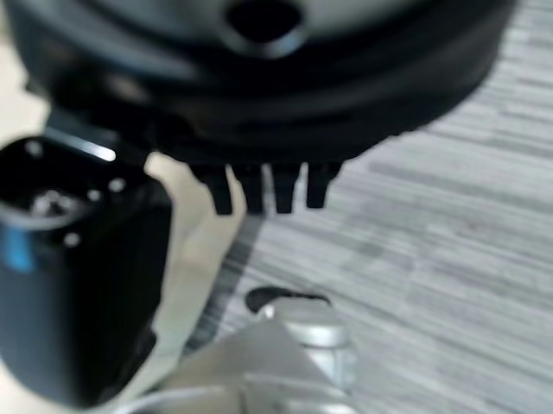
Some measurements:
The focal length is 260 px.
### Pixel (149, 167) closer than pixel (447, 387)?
Yep

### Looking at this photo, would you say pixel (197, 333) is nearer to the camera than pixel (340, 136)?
Nope

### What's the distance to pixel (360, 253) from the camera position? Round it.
Pixel (360, 253) is at a depth of 62 cm.

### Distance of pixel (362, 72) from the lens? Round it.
Measured from the camera, pixel (362, 72) is 5 cm away.

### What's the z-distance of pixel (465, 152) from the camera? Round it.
Looking through the camera, pixel (465, 152) is about 64 cm away.

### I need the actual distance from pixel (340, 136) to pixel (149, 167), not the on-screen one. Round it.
Pixel (340, 136) and pixel (149, 167) are 31 cm apart.

